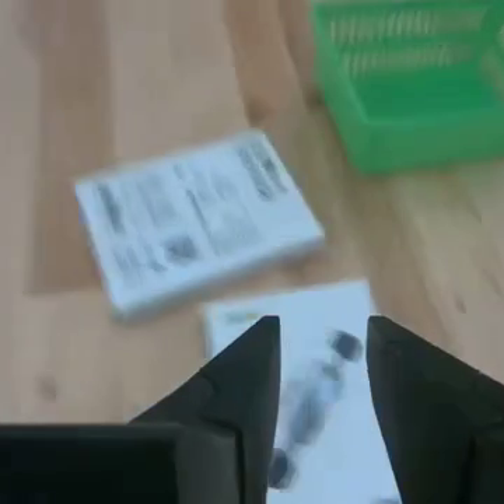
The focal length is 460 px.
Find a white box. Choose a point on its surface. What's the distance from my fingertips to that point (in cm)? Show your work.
Where the fingertips would meet: pixel (325, 332), depth ≈ 10.9 cm
White box: pixel (198, 214), depth ≈ 25.1 cm
Forward = object depth - fingertip depth = 25.1 - 10.9 = 14.2 cm
Right of the fingertips ≈ -5.6 cm
Down from the fingertips ≈ -4.0 cm
Straight-line distance = √(forward² + right² + down²) = √(14.2² + (-5.6)² + (-4.0)²) = 15.8 cm
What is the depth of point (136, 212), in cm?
24.8
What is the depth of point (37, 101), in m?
0.302
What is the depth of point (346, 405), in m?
0.206
